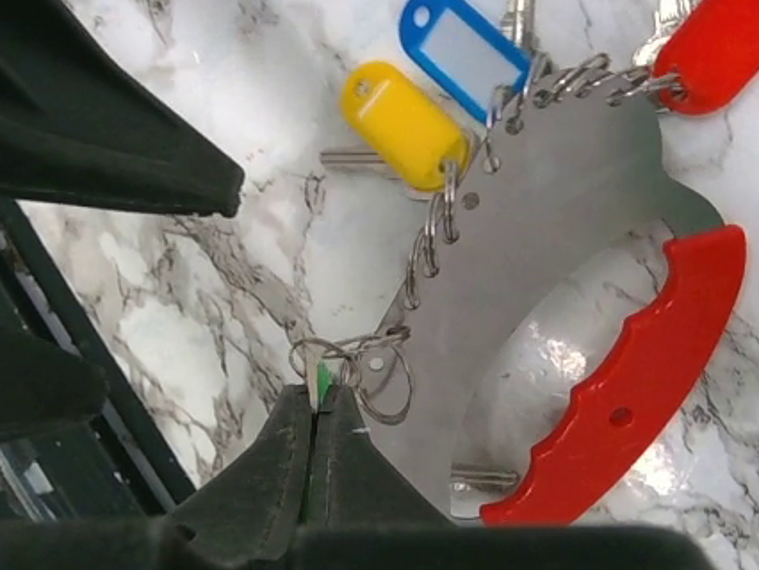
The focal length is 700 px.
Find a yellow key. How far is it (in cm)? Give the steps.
Pixel: (394, 118)
Opposite edges: (376, 151), (429, 98)
Size in the image = √((429 - 376)² + (151 - 98)²) = 75 px
Physical size ≈ 2.2 cm
Distance = focal length × physical size / size in the image = 700 × 2.2 / 75 = 20.5 cm
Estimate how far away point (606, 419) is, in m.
0.200
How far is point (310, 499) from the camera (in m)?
0.087
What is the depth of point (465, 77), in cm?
20.5
